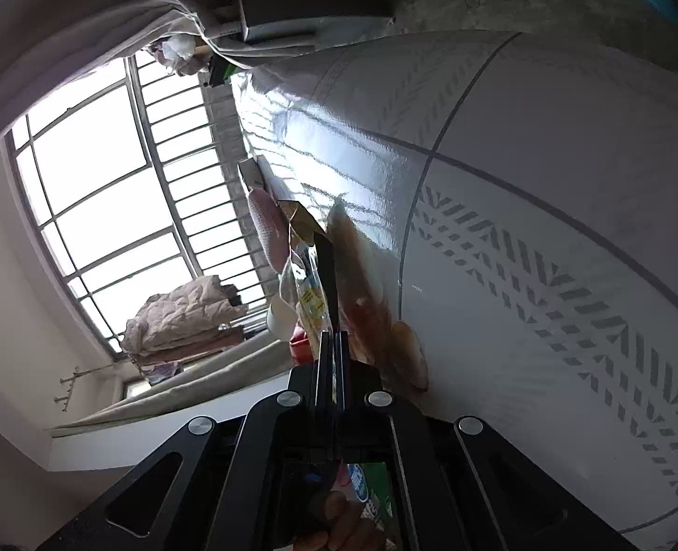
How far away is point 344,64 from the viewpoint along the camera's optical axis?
10.5 centimetres

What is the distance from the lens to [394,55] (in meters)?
0.08

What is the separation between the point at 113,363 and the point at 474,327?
10.266ft

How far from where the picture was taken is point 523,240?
4.8cm

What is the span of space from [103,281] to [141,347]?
84.9 centimetres

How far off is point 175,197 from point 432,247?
214.2 cm

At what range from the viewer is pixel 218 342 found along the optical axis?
1695 millimetres

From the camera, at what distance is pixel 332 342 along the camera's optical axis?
11.8 cm

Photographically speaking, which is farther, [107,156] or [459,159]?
[107,156]

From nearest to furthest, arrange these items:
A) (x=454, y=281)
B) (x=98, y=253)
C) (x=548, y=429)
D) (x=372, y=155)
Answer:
(x=548, y=429)
(x=454, y=281)
(x=372, y=155)
(x=98, y=253)

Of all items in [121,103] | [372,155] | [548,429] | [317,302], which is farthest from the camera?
[121,103]

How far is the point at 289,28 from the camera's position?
524 mm

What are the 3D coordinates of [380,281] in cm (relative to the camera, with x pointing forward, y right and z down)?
(11.9, 1.7, 0.2)

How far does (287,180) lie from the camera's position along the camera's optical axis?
23.6 cm

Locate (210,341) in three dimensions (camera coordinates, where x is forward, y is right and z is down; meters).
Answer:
(1.687, -0.821, 0.422)

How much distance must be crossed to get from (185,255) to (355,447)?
2.27 meters

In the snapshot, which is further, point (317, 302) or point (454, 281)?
point (317, 302)

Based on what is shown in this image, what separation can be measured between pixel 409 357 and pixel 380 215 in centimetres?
5.9

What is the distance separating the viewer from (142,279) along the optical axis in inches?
78.11

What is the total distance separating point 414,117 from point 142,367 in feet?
7.22

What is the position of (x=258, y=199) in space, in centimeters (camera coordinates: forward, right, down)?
(32.2, -9.5, -8.9)

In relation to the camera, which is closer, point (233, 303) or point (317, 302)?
point (317, 302)

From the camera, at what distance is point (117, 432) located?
3.453 ft
